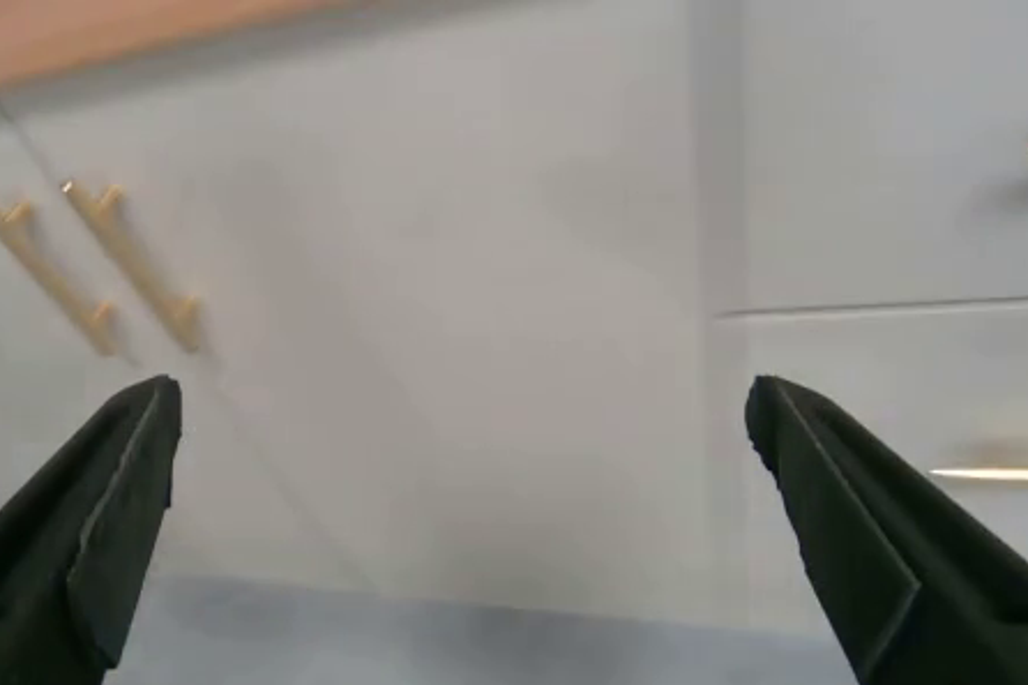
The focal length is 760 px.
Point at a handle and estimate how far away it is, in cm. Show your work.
Location: (174, 307)
Opposite edges: (97, 199), (199, 342)
Size in pixels = sqrt((199 - 97)**2 + (342 - 199)**2) = 176 px
True size ~ 12.1 cm
Depth = focal length * true size / size in pixels = 760 * 12.1 / 176 = 52.2 cm
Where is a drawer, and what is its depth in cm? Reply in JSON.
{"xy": [1008, 384], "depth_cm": 40.3}
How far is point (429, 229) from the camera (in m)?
0.424
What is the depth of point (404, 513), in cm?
65.9
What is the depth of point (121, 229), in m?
0.483
